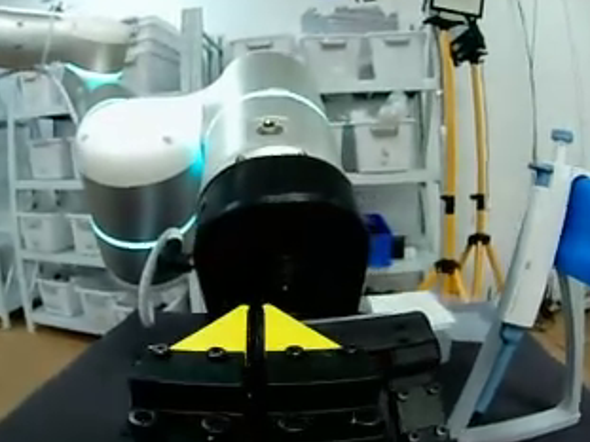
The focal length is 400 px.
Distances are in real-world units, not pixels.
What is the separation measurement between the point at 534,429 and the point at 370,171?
151.0cm

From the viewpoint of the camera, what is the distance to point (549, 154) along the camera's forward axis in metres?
2.23

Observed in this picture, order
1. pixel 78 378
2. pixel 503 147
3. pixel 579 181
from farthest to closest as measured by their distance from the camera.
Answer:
pixel 503 147 > pixel 78 378 > pixel 579 181

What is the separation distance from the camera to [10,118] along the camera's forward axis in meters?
1.86

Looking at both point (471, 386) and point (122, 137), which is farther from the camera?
point (471, 386)

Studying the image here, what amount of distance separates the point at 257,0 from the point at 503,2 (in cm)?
164.1

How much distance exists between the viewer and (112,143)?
0.26 metres

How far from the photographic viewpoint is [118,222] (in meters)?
0.29

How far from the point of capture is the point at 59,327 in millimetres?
2189

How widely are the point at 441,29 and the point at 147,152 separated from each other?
1.68 m

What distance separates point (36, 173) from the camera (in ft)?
6.47

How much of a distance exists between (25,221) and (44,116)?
0.62m

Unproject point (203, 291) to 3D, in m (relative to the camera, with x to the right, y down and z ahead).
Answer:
(-0.036, 0.029, 0.158)

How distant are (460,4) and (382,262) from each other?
1199mm

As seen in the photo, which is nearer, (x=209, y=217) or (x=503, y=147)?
(x=209, y=217)

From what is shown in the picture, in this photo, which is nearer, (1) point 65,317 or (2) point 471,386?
(2) point 471,386

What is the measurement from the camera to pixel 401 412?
14.8 cm

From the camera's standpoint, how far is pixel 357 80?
1.72 meters

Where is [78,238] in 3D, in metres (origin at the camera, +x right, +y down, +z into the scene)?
(-1.167, 0.123, 1.959)

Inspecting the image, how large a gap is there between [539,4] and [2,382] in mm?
3911

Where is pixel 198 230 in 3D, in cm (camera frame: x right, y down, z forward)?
(-3.4, 0.4, 14.0)

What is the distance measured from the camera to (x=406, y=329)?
0.17 m

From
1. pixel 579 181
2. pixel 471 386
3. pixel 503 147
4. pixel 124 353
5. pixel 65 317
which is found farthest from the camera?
pixel 503 147
